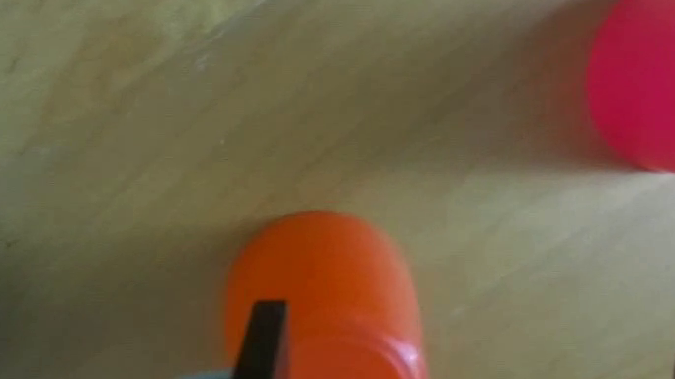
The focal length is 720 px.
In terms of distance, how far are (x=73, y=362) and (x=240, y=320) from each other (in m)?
0.091

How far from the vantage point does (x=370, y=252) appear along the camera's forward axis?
254 millimetres

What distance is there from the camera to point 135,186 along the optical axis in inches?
10.63

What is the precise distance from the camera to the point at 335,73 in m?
0.267

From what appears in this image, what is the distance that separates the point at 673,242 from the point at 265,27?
0.598ft

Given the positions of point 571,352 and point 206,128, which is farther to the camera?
point 571,352

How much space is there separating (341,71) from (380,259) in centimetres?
7.0

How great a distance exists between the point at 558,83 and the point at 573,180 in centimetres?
3.8

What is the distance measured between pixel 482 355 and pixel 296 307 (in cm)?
11.7

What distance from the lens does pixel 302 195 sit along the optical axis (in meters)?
0.276

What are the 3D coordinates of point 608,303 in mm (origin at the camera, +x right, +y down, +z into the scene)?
(112, 47, 296)

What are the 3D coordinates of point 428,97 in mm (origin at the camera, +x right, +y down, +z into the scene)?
(34, -34, 272)

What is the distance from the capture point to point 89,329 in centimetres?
28.0

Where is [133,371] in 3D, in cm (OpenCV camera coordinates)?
(-8.1, 7.3, 28.5)

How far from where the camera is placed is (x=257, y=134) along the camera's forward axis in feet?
0.885

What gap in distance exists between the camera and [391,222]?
0.923 ft

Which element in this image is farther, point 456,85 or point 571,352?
point 571,352

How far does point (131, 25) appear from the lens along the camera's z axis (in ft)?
0.848

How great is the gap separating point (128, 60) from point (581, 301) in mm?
199

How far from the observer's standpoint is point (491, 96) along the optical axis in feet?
0.898

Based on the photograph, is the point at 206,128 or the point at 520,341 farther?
the point at 520,341
